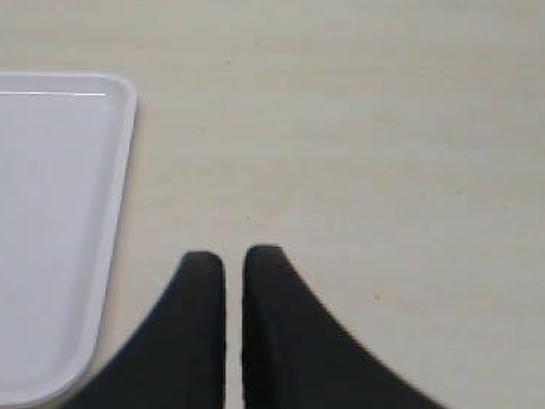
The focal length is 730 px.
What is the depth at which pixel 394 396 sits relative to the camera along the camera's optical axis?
0.075 metres

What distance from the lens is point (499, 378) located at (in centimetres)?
36.1

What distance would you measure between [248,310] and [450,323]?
29.6cm

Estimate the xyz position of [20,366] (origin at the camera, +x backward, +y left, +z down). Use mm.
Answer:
(-341, 117, 75)

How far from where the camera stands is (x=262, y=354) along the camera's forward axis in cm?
9.3

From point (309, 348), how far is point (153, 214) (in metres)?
0.348

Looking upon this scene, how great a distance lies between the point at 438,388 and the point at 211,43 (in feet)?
1.118

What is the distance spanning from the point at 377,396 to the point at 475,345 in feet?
1.033

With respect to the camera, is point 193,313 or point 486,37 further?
point 486,37

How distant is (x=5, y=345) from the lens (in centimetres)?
34.8

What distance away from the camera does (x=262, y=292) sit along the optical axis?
100mm

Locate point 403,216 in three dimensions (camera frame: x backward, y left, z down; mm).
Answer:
(-441, -76, 6)

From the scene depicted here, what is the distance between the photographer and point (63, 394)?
329mm

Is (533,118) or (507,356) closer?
(507,356)

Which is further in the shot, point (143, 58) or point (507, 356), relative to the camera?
point (143, 58)

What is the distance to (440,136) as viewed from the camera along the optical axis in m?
0.507

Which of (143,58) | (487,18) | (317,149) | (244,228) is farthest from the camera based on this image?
(487,18)

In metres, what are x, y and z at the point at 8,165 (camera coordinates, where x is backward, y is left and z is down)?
(-0.449, 0.166, -0.024)

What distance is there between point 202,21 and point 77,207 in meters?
0.256

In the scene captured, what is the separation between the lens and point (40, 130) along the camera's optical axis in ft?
1.573

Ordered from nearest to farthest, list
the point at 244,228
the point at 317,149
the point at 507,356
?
the point at 507,356 → the point at 244,228 → the point at 317,149

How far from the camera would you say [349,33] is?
61.5 centimetres

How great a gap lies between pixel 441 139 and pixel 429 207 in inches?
2.92
